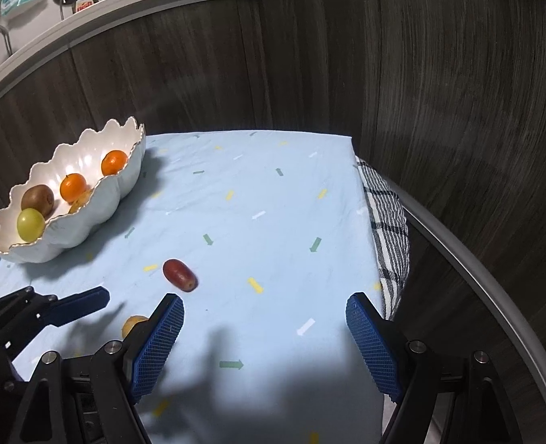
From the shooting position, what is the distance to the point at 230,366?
13.6 cm

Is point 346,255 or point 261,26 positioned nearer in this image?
point 346,255

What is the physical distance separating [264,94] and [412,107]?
456 mm

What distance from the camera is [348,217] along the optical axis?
211mm

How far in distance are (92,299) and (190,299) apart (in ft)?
0.257

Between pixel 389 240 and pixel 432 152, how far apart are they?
13.6 centimetres

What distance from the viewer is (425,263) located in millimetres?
306

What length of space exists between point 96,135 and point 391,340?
1.581 ft

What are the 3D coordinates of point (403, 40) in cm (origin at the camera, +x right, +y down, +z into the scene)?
(14.9, -20.5, 19.6)

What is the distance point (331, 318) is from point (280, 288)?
0.044 metres

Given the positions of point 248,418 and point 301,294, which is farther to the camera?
point 301,294

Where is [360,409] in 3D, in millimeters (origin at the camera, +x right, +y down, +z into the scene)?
(51, 104, 104)

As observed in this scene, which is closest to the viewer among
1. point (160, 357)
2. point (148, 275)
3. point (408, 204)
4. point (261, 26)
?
point (160, 357)

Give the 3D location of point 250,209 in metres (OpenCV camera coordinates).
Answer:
(-0.022, -0.012, 0.242)

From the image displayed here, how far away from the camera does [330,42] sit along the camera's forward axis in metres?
0.307

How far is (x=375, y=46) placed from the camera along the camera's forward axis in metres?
0.238

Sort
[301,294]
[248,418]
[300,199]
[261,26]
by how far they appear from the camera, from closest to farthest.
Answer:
[248,418]
[301,294]
[300,199]
[261,26]

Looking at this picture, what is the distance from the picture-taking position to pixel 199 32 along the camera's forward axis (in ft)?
1.408

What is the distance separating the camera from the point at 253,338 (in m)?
0.150

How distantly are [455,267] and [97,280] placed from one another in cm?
40.9

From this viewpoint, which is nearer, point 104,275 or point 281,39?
point 104,275

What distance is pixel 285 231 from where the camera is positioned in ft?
0.705

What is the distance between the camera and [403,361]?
0.214 ft
